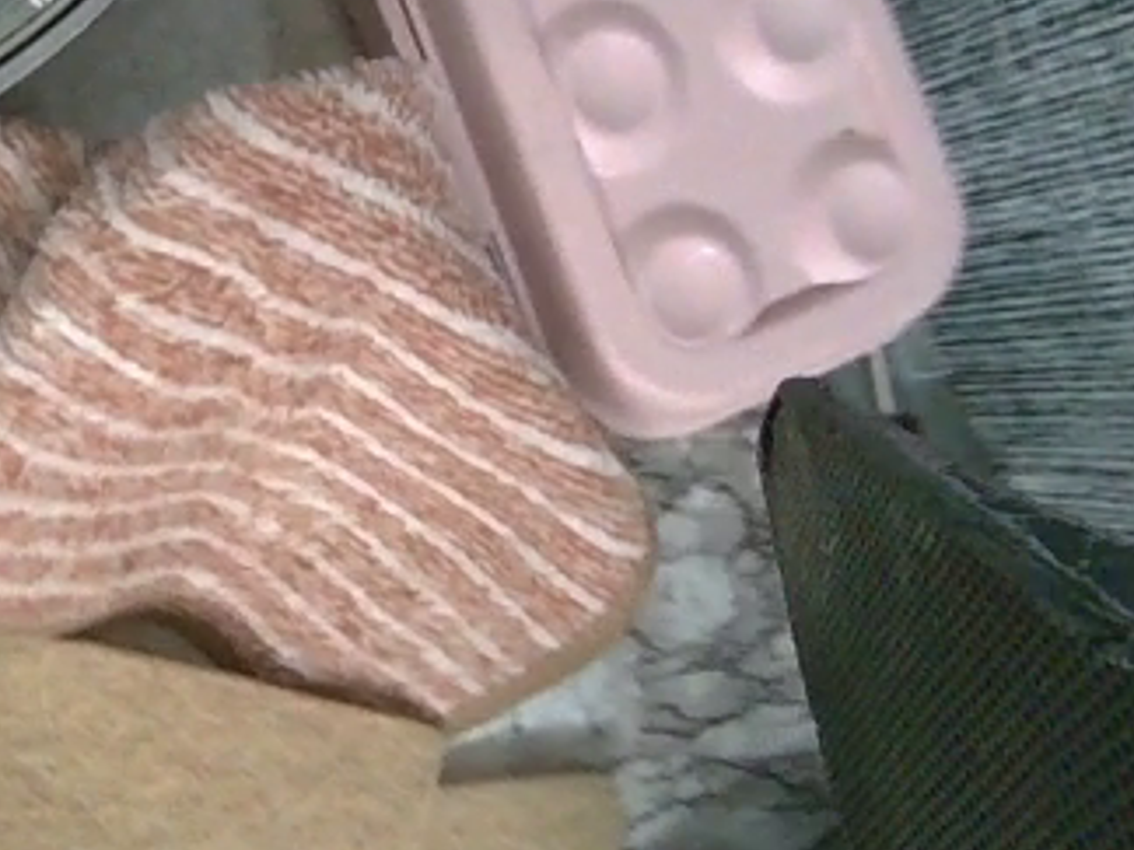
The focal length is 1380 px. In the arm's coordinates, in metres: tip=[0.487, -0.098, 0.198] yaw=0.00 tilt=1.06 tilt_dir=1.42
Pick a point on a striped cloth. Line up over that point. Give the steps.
Striped cloth: at (274, 376)
Spot straight below the gripper: (196, 454)
Offset right in the picture ≈ 0.012 m
Offset up in the picture ≈ 0.014 m
Picture right, in the arm's axes = (cos(yaw), sin(yaw)) = (cos(0.00), sin(0.00)) = (1.000, 0.000)
Picture up, in the arm's axes = (-sin(yaw), cos(yaw)) = (0.000, 1.000)
Move = offset right * picture right + offset up * picture up = 0.012 * (1.000, 0.000) + 0.014 * (0.000, 1.000) = (0.012, 0.014) m
Goal = tip + move = (0.487, -0.098) + (0.012, 0.014) = (0.499, -0.084) m
Distance to move = sqrt(0.012^2 + 0.014^2) = 0.018 m
Lined up already (within 0.02 m)? 0.018 < 0.02, so yes
